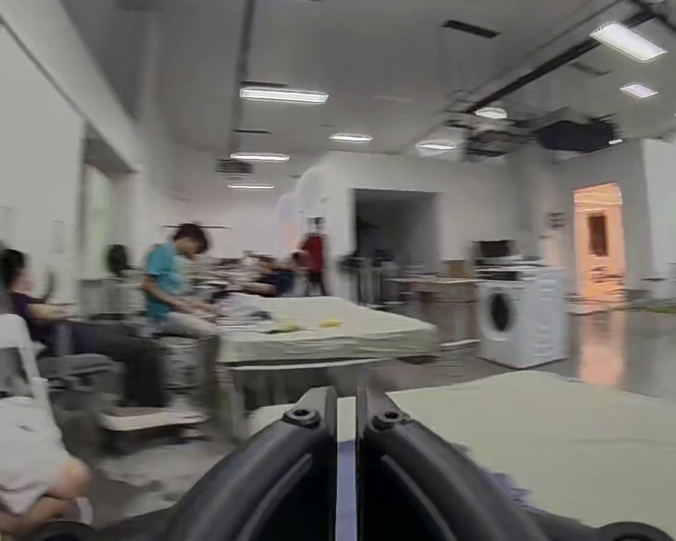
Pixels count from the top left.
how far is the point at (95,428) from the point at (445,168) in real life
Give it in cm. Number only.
761.2
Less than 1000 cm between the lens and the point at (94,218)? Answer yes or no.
Yes
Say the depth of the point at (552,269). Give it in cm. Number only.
314.5
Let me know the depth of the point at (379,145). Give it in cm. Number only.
824.6
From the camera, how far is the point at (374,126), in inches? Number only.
321.3
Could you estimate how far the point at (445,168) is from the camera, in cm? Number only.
790.5
